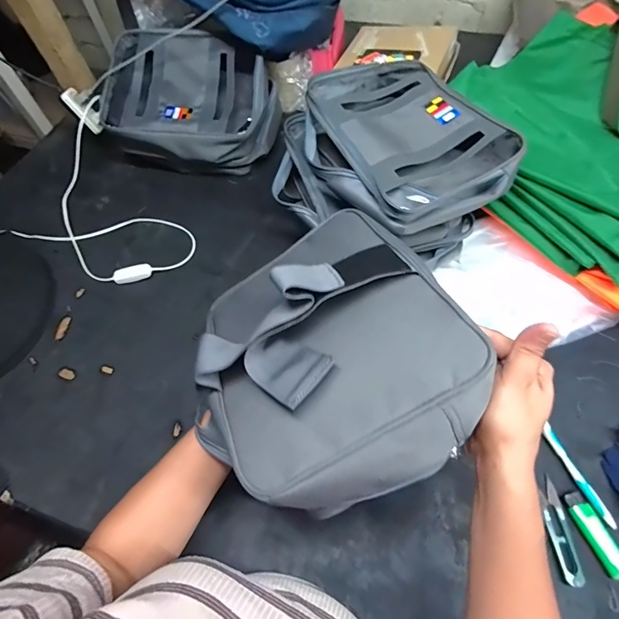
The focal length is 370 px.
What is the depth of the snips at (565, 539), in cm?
40.6
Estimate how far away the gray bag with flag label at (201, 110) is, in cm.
69.4
